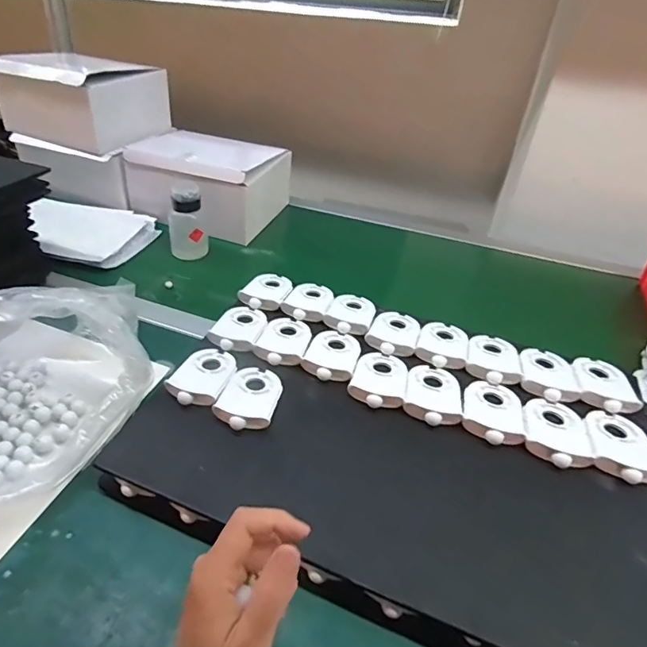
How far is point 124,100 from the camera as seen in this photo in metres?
0.805

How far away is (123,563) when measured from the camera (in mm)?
404

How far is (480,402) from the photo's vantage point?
1.775 feet

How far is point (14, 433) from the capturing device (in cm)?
46.9

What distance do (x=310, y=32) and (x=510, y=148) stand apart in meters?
0.802

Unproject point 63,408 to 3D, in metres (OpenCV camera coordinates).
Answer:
(-0.280, 0.091, 0.502)

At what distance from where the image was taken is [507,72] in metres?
1.492

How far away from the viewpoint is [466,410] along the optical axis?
1.717ft

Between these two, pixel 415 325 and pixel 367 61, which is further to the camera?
pixel 367 61

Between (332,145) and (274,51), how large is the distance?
15.90 inches

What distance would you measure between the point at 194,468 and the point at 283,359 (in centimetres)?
16.2

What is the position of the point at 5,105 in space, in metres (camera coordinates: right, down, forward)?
(-0.602, -0.412, 0.849)

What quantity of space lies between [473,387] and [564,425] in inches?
3.65

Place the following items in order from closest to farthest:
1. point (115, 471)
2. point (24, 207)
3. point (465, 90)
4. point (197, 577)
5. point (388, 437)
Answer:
point (197, 577) → point (115, 471) → point (388, 437) → point (24, 207) → point (465, 90)

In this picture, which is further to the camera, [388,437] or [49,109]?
[49,109]

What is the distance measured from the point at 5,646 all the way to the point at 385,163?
69.54 inches

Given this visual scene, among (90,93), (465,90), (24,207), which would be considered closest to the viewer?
(24,207)

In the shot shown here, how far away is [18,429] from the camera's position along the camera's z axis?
47.5 centimetres

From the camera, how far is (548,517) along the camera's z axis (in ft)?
1.493

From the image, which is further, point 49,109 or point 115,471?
point 49,109

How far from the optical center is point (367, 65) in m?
1.673

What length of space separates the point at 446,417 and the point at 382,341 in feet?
0.411

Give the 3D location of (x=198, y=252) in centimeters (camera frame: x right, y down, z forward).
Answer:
(-21.7, -12.3, 81.3)
